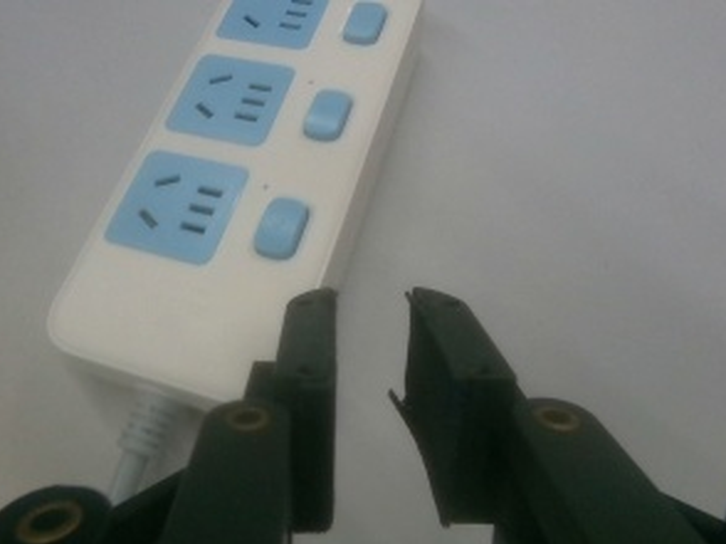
Could you tell me the width of the switch located at (282, 228)? (in centimetres)
1.2 cm
